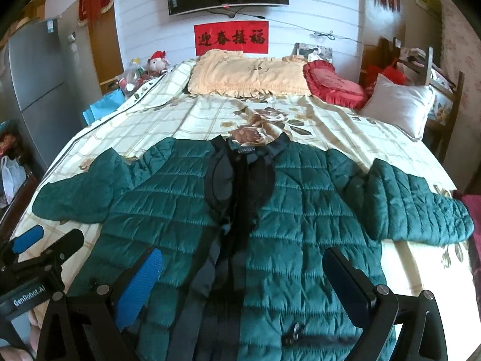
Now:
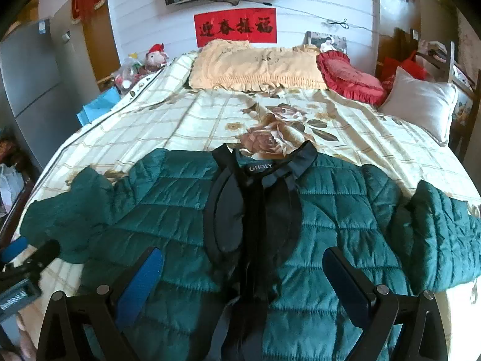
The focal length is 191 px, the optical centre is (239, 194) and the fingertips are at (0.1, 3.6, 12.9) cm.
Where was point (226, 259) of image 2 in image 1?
[220, 204]
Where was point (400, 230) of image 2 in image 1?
[353, 190]
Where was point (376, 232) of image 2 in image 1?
[333, 192]
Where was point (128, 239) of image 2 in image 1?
[146, 197]
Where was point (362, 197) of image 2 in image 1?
[323, 169]
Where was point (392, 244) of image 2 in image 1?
[347, 200]
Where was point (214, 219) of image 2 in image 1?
[212, 181]
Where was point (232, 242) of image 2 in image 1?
[225, 194]
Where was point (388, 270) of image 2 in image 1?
[344, 218]
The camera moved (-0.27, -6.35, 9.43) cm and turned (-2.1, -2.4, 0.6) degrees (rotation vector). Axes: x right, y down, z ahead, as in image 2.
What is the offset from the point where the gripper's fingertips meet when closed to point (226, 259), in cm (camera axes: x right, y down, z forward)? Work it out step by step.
In image 1: (220, 204)
Lens distortion: small
Corrected for the turn = (220, 204) rotated by (2.1, 2.4, -0.6) degrees = (228, 197)
Shift in y = 197 - 259 = -62 px
Pixels from centre = 197 - 194 = 3 px
Depth = (focal length * move down - pixels from centre * move ahead) / shift = (191 * (-6.35) - 3 * 9.43) / (-62) = (-1212.85 - 28.29) / (-62) = -1241.14 / (-62) = 20.0 cm
Right of the camera: about -1.4 cm
Down from the camera: about 7.1 cm
Offset = (right, down, depth) - fingertips = (-1.4, 7.1, 20.0) - (0.1, 3.6, 12.9) = (-1.5, 3.5, 7.1) cm
Would closing now pinch that exact spot? no
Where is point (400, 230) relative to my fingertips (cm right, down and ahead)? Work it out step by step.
In image 1: (353, 190)
Lens distortion: too large to triangulate
Depth by eye: about 17.4 cm
Right of the camera: about 20.3 cm
Down from the camera: about 4.6 cm
Offset = (right, down, depth) - fingertips = (20.3, 4.6, 17.4) - (0.1, 3.6, 12.9) = (20.2, 1.0, 4.5) cm
Would closing now pinch that exact spot? no
